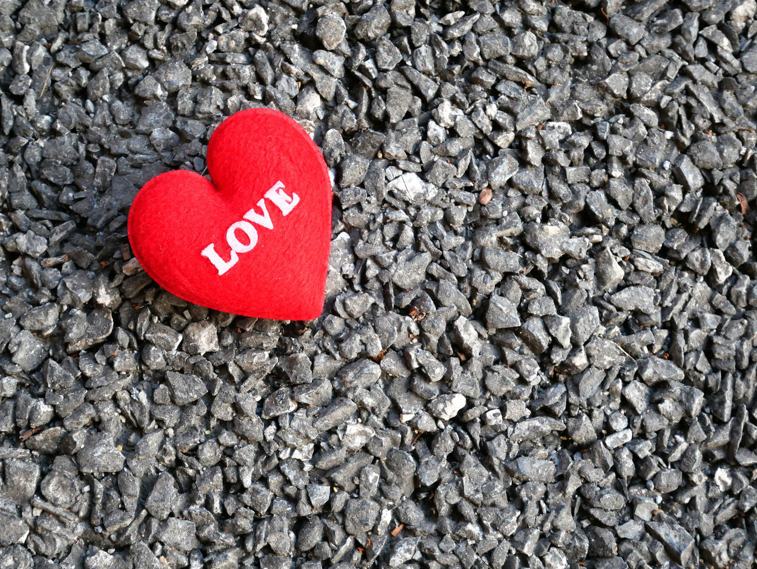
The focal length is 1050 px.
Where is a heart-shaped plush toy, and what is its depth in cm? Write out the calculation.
Location: (242, 221)
Endpoints: (174, 294), (315, 145)
Size in the image = sqrt((315 - 174)^2 + (294 - 145)^2) = 205 px
Actual size: about 7.5 cm
Distance = focal length * actual size / size in the image = 1050 * 7.5 / 205 = 38.4 cm
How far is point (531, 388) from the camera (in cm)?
42.5
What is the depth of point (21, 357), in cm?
39.7
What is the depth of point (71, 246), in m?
0.411
